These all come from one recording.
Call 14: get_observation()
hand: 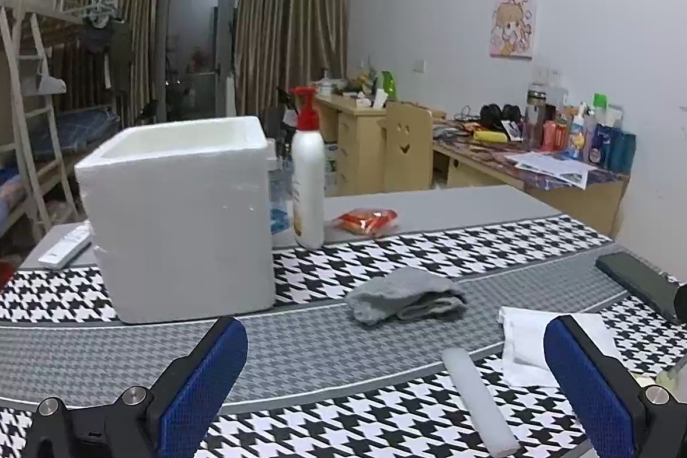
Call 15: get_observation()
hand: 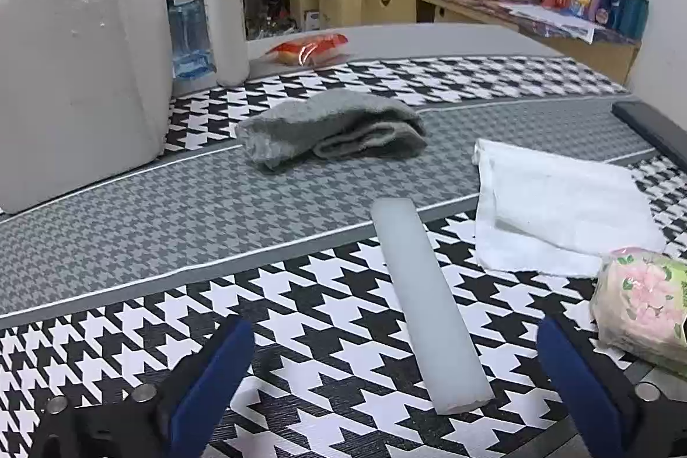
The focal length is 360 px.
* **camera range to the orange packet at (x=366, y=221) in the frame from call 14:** 497 millimetres
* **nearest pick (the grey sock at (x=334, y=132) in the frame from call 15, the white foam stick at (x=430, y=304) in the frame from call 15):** the white foam stick
